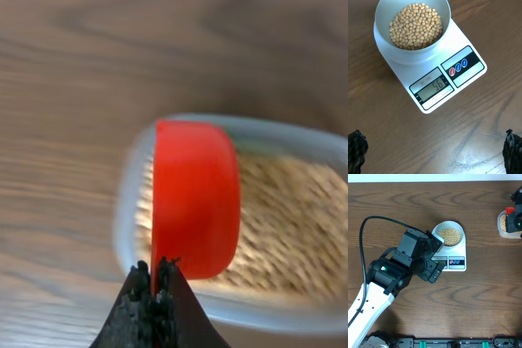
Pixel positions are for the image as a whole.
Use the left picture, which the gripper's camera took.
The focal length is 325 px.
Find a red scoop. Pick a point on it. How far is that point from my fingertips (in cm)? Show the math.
Where the fingertips would meet: pixel (144, 296), depth ≈ 9.5 cm
Red scoop: pixel (192, 194), depth ≈ 10.6 cm
Forward = object depth - fingertip depth = 10.6 - 9.5 = 1.1 cm
Right of the fingertips ≈ 1.6 cm
Down from the fingertips ≈ -2.9 cm
Distance = sqrt(forward^2 + right^2 + down^2) = sqrt(1.1^2 + 1.6^2 + (-2.9)^2) = 3.5 cm
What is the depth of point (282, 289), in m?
0.206
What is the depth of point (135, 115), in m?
0.279
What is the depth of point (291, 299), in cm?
20.2
